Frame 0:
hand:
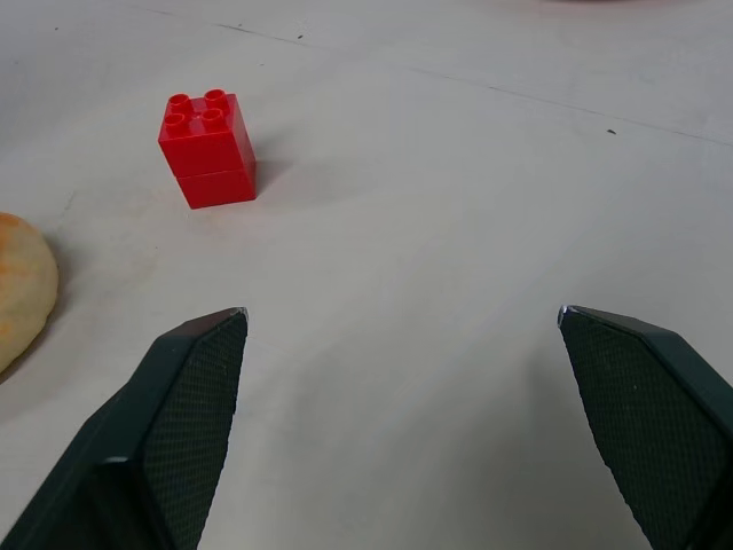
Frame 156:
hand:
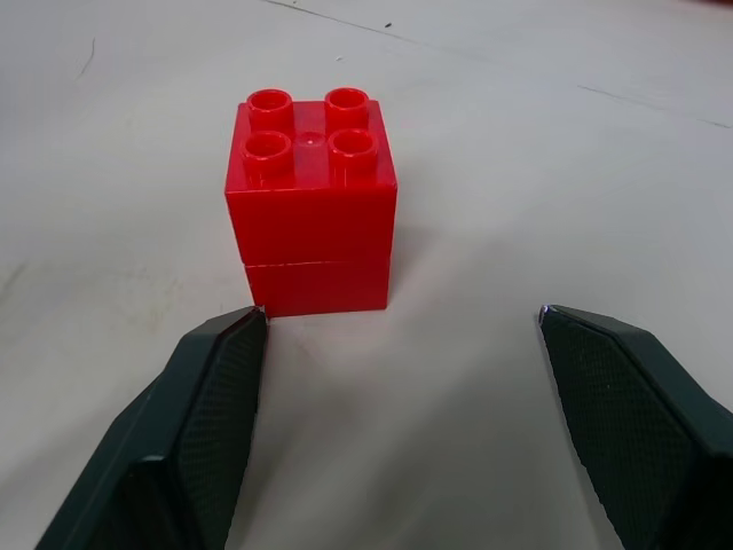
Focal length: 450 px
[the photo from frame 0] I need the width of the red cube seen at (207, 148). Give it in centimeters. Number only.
3.6
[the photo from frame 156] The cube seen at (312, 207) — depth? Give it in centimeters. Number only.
8.4
